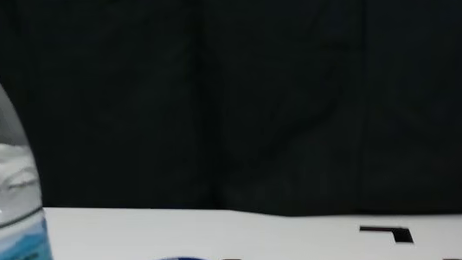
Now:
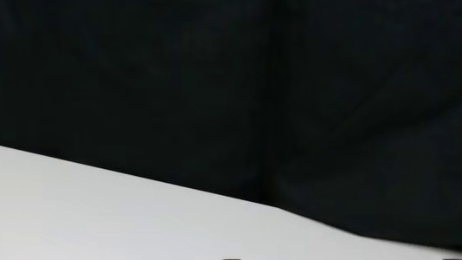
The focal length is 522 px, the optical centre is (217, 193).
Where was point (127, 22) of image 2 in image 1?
[93, 94]
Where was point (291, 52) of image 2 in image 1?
[215, 95]
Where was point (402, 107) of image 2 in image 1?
[298, 119]
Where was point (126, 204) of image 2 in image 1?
[114, 227]
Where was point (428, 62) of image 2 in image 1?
[307, 86]
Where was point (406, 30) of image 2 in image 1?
[288, 67]
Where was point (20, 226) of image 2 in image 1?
hidden
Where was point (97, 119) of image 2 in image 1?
[79, 169]
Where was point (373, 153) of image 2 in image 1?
[286, 155]
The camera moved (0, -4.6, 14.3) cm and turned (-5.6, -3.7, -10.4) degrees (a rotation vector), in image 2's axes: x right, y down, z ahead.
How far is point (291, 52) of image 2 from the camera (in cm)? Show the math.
In image 1: (215, 95)
Lens distortion: small
With the camera's turn undone = (215, 95) rotated by (5.6, 3.7, 10.4) degrees = (272, 45)
Disparity in x = 272 − 291 = -19 px
Pixels from centre = 272 − 217 = 55 px
Depth = (focal length × move right − pixels from centre × move ahead) / disparity = (522 × 0 − 55 × 14.3) / (-19) = (0 − 786.5) / (-19) = -786.5 / (-19) = 41.4 cm
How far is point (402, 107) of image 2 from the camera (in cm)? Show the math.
In image 1: (298, 119)
Lens distortion: small
With the camera's turn undone = (298, 119) rotated by (5.6, 3.7, 10.4) degrees = (352, 85)
Disparity in x = 352 − 402 = -50 px
Pixels from centre = 352 − 217 = 135 px
Depth = (focal length × move right − pixels from centre × move ahead) / disparity = (522 × 0 − 135 × 14.3) / (-50) = (0 − 1930.5) / (-50) = -1930.5 / (-50) = 38.6 cm
